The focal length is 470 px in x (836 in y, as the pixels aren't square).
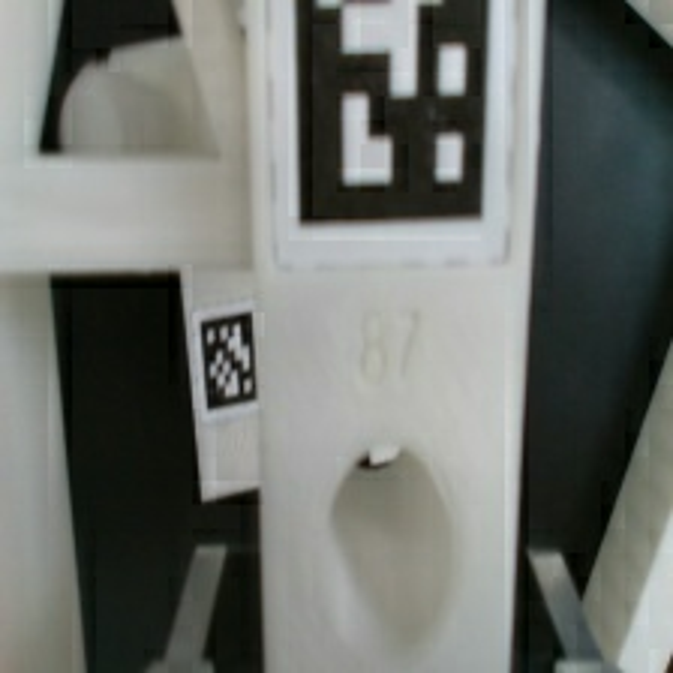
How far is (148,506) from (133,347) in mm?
43

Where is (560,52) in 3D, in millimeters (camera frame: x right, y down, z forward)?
(93, -67, 202)

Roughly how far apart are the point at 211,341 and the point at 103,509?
85 mm

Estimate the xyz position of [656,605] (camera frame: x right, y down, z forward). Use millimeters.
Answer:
(131, 64, 197)

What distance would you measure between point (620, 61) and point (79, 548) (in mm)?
270

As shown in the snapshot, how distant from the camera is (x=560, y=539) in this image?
0.23m

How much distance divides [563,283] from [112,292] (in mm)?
200

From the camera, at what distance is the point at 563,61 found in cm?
20.3

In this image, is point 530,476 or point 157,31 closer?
point 157,31

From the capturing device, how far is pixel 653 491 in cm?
20.4

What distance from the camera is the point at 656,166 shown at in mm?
208

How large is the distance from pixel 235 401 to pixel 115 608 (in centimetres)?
9.7

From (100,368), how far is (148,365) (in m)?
0.02

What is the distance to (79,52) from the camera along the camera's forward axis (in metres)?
0.20

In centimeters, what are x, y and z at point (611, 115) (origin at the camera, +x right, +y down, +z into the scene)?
(11.7, -5.2, 20.5)

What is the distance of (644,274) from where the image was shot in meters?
0.21

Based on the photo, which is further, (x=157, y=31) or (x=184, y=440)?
(x=184, y=440)

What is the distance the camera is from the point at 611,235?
0.693 feet

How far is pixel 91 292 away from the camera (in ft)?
0.68

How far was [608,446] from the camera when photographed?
22.2 cm
